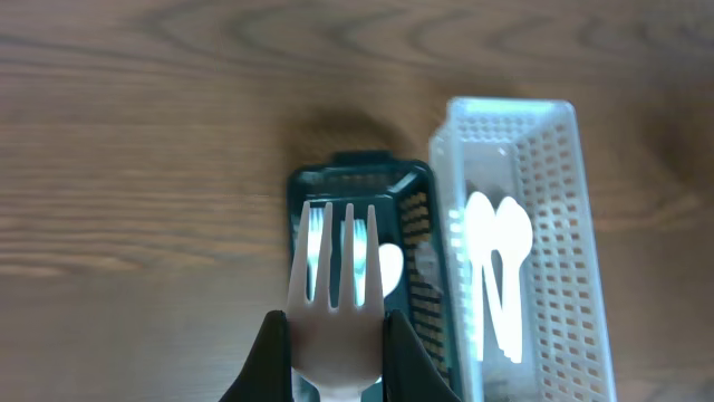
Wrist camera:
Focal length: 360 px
1. What distance is the surface at (676,95) from the camera at, in centimeters? Digits only.
48
2. If I'm looking through this camera, how far away is the surface at (510,276), in centimeters? Digits only.
39
3. Give an estimate of the distance between the surface at (73,28) and the surface at (259,127). Answer in centimeters. Digits only.
21
4. Estimate how far from the lens the surface at (372,193) is. Answer in centimeters. Digits only.
38
